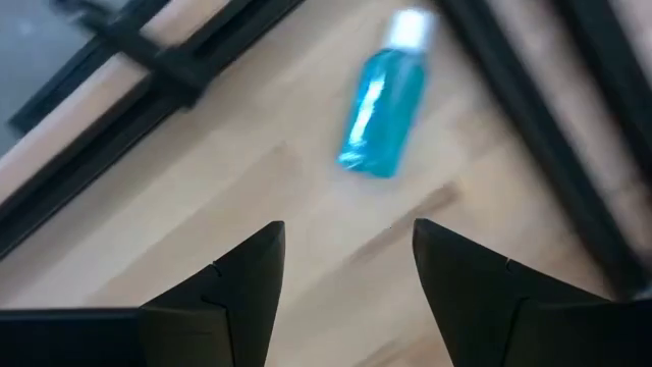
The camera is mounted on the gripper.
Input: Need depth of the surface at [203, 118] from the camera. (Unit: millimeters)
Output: About 197 mm.
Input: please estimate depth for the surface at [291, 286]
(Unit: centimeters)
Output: 22.7 cm from the camera.
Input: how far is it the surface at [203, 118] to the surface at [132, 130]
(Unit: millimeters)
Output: Roughly 38 mm in a straight line.
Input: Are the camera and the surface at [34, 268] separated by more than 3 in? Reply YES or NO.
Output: YES
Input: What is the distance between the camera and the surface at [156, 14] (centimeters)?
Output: The surface at [156, 14] sits about 18.0 cm away.
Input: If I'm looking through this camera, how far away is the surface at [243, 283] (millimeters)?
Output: Close to 68 mm.
